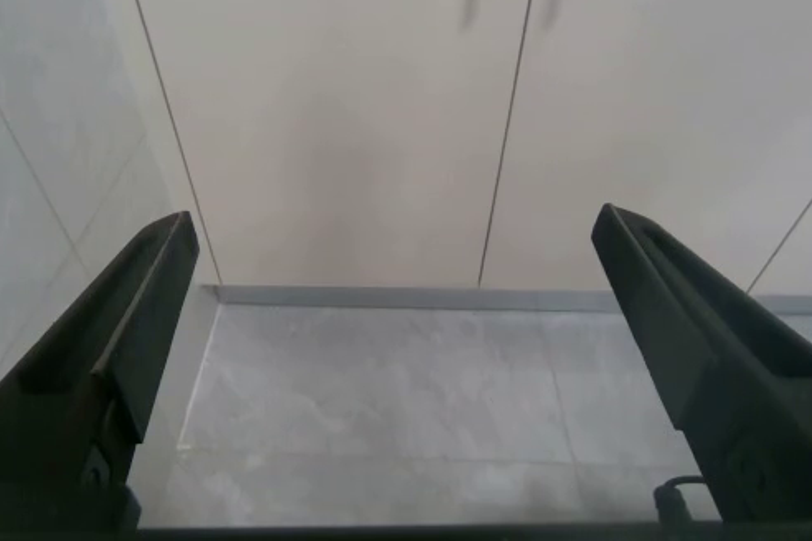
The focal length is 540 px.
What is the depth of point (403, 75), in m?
0.549
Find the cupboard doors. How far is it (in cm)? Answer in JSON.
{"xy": [494, 96], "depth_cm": 56.1}
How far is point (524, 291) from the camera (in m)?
0.832
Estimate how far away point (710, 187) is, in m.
0.638
